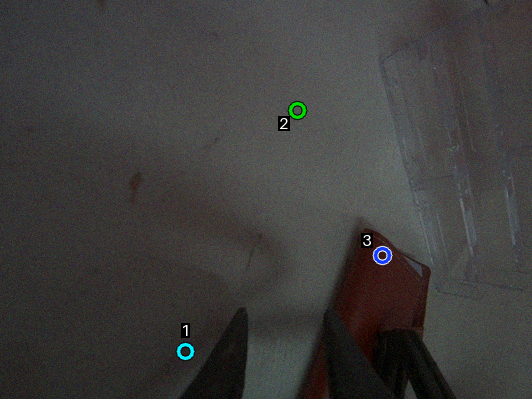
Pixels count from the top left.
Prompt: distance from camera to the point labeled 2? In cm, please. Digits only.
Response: 12.1

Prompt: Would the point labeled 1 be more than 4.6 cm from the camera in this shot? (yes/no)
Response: Yes

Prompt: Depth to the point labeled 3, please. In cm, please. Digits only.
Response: 13.5

